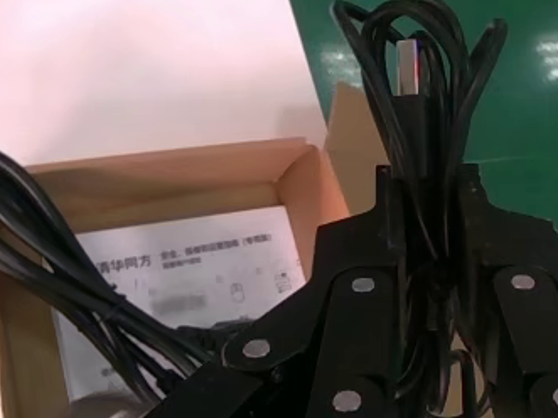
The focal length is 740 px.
| point [150, 164] depth value (cm) | 39.1 |
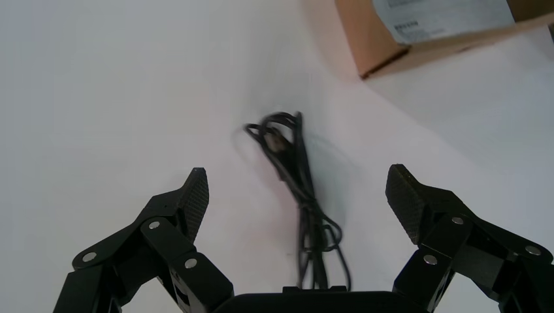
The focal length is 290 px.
| point [279, 259] depth value (cm) | 18.7 |
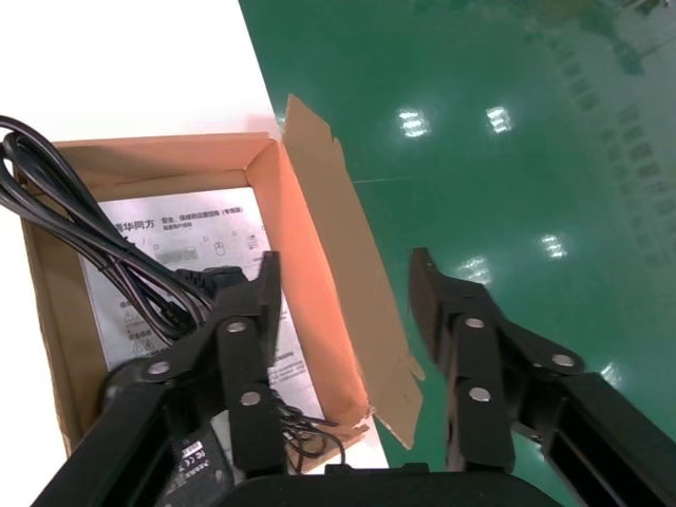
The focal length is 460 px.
| point [85, 229] depth value (cm) | 25.3 |
